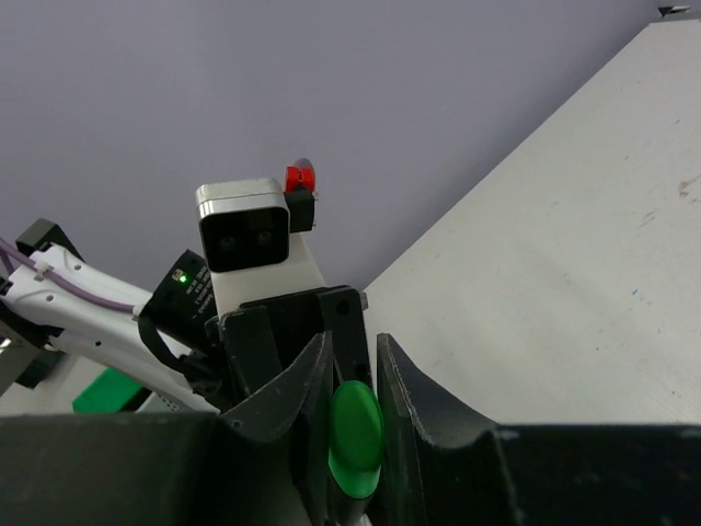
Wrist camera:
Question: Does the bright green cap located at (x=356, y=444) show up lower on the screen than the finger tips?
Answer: Yes.

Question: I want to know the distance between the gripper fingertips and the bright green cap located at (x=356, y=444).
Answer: I'd put it at 0.045 m.

